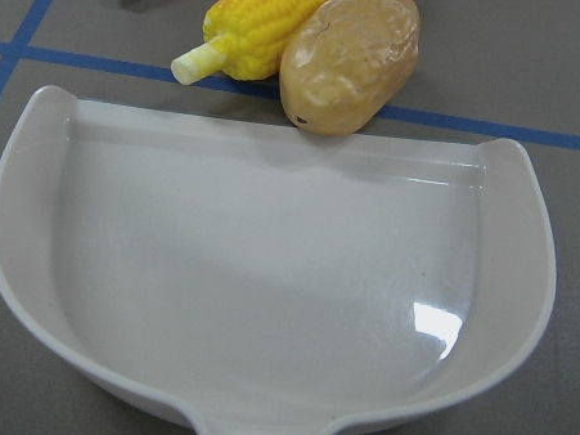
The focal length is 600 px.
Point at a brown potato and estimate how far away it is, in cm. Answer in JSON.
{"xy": [349, 58], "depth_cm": 27.8}
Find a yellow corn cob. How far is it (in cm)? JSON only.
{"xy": [250, 26], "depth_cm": 29.7}
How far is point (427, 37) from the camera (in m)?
0.368
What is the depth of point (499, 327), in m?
0.244
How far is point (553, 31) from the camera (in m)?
0.380
